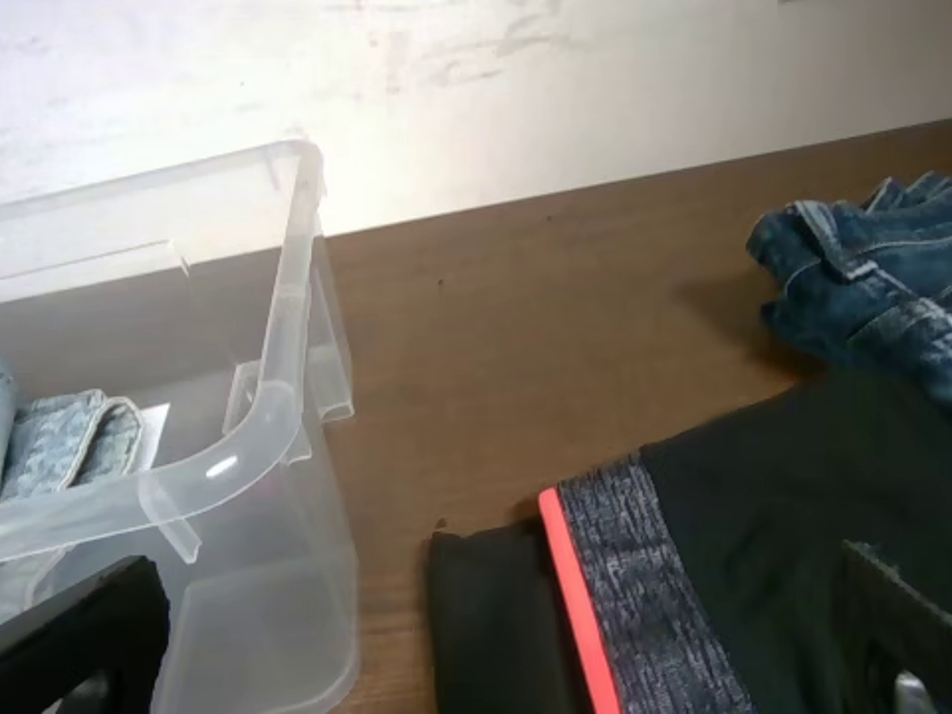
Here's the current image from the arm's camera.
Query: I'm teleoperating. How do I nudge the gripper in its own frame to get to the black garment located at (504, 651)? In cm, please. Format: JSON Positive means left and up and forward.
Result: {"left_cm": -1.2, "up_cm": -12.4, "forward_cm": 9.6}
